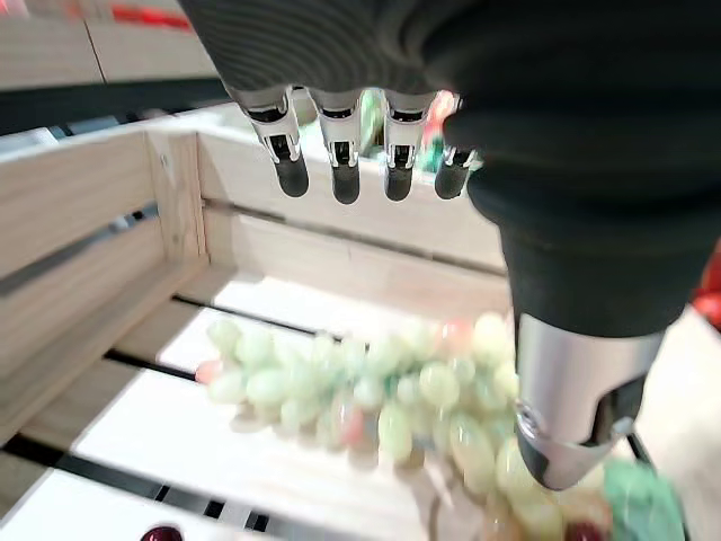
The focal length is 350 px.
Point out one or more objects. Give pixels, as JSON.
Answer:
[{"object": "green grapes", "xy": [372, 395]}]

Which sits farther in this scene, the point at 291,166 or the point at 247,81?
the point at 291,166

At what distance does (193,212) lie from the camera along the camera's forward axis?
1.088ft

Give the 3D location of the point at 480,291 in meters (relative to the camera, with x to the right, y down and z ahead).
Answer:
(0.110, 0.004, 0.337)

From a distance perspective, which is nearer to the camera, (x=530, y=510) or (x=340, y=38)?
(x=340, y=38)

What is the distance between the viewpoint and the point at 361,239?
34.0 centimetres

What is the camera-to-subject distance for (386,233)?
33.2 cm

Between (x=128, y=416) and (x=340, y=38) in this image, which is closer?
(x=340, y=38)

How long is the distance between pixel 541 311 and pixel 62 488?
244 mm

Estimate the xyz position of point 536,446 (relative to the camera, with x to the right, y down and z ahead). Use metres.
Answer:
(0.040, 0.037, 0.082)

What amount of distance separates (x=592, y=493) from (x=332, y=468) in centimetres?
13.9

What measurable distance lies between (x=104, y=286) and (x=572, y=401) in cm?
31.3

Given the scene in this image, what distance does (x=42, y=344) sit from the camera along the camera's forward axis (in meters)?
0.229

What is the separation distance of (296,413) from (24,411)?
16.0 cm

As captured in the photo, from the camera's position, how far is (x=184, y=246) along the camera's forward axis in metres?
0.335

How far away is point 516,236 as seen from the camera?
61 millimetres

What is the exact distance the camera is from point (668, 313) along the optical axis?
0.058 meters

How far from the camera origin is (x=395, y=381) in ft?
0.740
